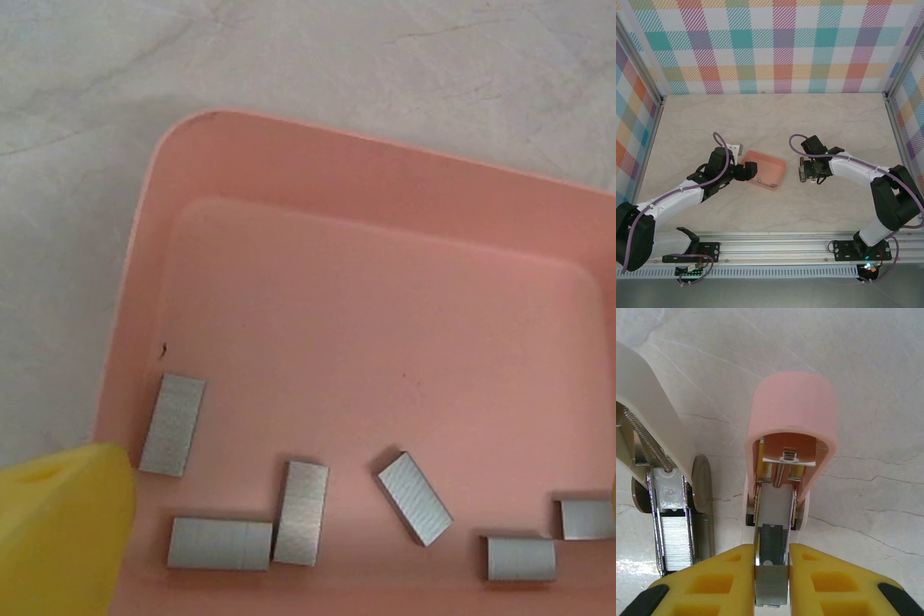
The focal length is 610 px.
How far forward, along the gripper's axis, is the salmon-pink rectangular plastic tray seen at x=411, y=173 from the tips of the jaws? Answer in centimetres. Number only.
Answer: 11.6
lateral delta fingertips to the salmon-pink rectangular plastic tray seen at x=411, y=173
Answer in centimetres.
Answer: right 1.3
